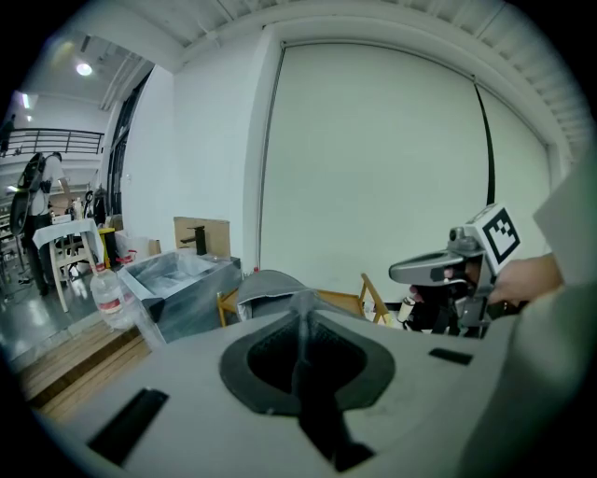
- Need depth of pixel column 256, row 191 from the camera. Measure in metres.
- 0.832 meters or so.
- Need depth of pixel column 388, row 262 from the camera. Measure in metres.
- 0.803 meters or so.
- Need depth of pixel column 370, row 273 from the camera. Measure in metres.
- 0.836 meters or so.
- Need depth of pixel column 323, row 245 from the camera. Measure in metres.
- 0.857 meters or so.
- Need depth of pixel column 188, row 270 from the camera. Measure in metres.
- 0.733 meters or so.
